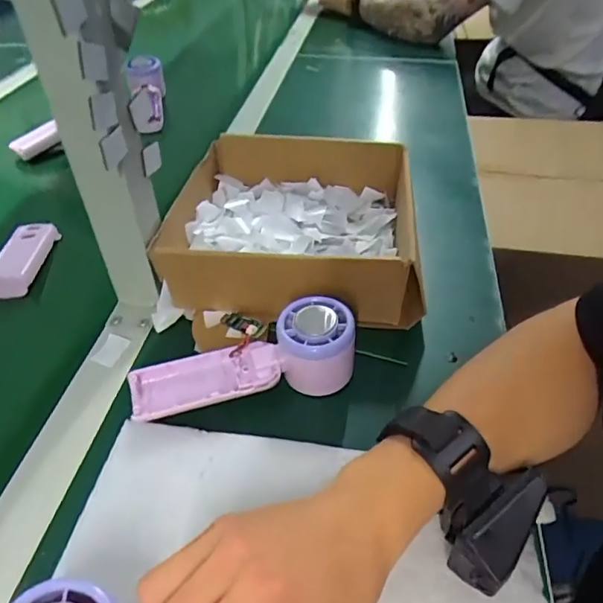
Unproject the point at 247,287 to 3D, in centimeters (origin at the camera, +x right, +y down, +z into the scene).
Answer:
(-4.4, -1.1, 41.6)

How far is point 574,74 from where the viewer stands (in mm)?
1062

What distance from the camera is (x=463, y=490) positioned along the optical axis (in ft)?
0.927

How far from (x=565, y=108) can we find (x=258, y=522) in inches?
44.53

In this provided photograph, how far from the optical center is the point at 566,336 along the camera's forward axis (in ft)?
1.104

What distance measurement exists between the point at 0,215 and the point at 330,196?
0.464 m

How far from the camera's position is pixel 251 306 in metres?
0.435

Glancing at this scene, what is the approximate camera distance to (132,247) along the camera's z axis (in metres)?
0.419

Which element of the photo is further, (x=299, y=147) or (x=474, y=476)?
(x=299, y=147)

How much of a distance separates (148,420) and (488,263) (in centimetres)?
34.5

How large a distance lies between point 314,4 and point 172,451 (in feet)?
3.689

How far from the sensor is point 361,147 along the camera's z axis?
1.773 feet

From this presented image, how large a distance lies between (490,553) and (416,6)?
1.009 m

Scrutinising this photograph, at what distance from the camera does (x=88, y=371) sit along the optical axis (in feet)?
1.344

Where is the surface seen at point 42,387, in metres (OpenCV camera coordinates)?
(-0.397, 0.131, 0.782)

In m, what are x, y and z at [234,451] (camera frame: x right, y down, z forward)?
(-0.045, 0.100, 0.342)

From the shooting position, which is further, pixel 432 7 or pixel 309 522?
pixel 432 7

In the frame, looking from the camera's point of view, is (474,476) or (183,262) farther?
(183,262)

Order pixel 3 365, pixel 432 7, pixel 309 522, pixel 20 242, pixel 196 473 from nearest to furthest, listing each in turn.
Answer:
pixel 309 522 → pixel 196 473 → pixel 20 242 → pixel 3 365 → pixel 432 7

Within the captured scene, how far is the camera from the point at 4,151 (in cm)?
67.6

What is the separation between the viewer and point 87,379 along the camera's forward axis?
405 millimetres

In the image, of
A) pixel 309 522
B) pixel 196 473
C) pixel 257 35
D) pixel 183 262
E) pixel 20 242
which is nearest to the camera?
pixel 309 522

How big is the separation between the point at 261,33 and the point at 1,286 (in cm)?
228.3
